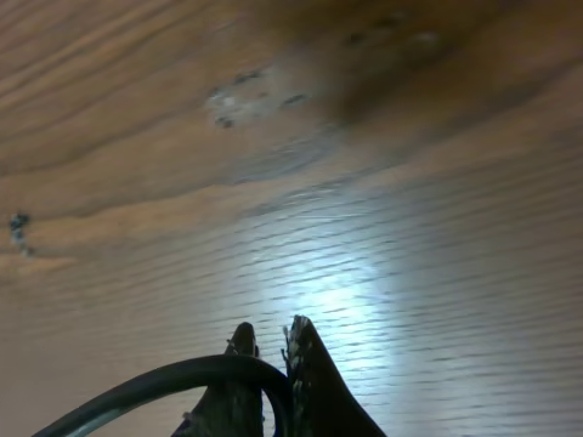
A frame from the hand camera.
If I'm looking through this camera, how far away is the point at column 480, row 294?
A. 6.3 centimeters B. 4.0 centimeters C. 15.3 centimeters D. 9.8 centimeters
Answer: C. 15.3 centimeters
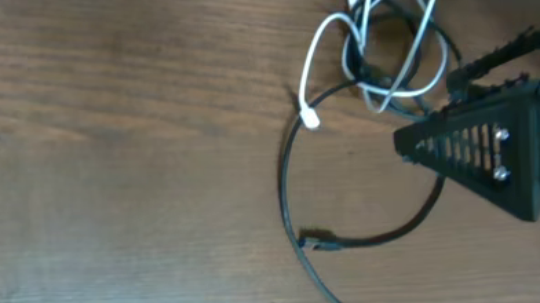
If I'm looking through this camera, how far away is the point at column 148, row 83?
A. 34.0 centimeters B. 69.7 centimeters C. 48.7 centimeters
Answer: A. 34.0 centimeters
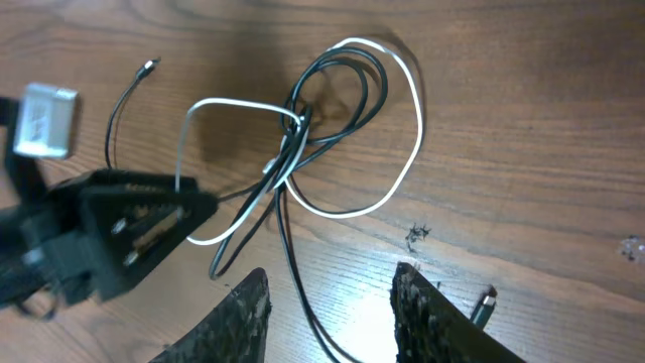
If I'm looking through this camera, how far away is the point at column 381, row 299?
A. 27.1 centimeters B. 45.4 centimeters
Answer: A. 27.1 centimeters
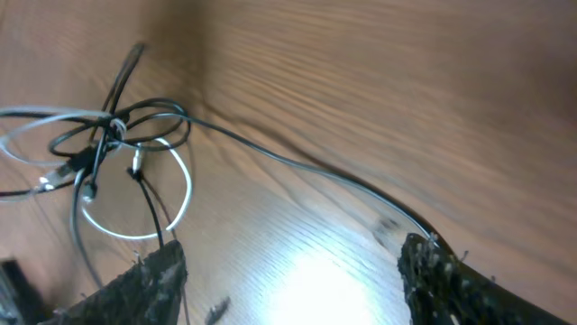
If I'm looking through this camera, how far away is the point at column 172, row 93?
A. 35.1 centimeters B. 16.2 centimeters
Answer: A. 35.1 centimeters
